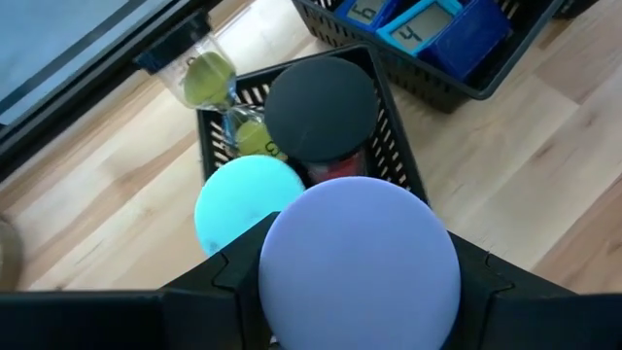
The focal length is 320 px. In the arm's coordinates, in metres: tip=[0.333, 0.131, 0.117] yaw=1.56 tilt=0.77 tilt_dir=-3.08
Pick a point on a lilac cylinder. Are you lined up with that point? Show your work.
Lilac cylinder: at (359, 262)
Going straight down, the gripper lands at: (342, 232)
Gap right in the picture ~ 0.002 m
Gap up in the picture ~ -0.017 m
Picture right, in the arm's axes = (cos(yaw), sin(yaw)) = (cos(1.56), sin(1.56)) = (0.011, 1.000)
Picture up, in the arm's axes = (-sin(yaw), cos(yaw)) = (-1.000, 0.011)
Move = gap right * picture right + gap up * picture up = 0.002 * (0.011, 1.000) + (-0.017) * (-1.000, 0.011) = (0.017, 0.002) m
Goal = tip + move = (0.333, 0.131) + (0.017, 0.002) = (0.350, 0.133) m
Length of the move = sqrt(0.017**2 + 0.002**2) = 0.017 m
Lined up (within 0.02 m)? 0.017 < 0.02, so yes
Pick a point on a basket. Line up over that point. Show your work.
Basket: at (398, 146)
Going straight down, the gripper lands at: (342, 232)
Gap right in the picture ~ 0.033 m
Gap up in the picture ~ 0.057 m
Picture right, in the arm's axes = (cos(yaw), sin(yaw)) = (cos(1.56), sin(1.56)) = (0.011, 1.000)
Picture up, in the arm's axes = (-sin(yaw), cos(yaw)) = (-1.000, 0.011)
Move = gap right * picture right + gap up * picture up = 0.033 * (0.011, 1.000) + 0.057 * (-1.000, 0.011) = (-0.057, 0.034) m
Goal = tip + move = (0.333, 0.131) + (-0.057, 0.034) = (0.276, 0.165) m
Length of the move = sqrt((-0.057)**2 + 0.034**2) = 0.066 m
Already lined up (within 0.02 m)? 0.066 >= 0.02, so no
